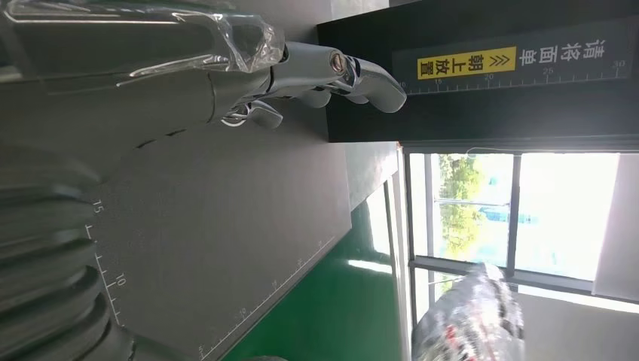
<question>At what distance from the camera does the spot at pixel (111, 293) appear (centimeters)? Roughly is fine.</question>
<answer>19 cm.</answer>
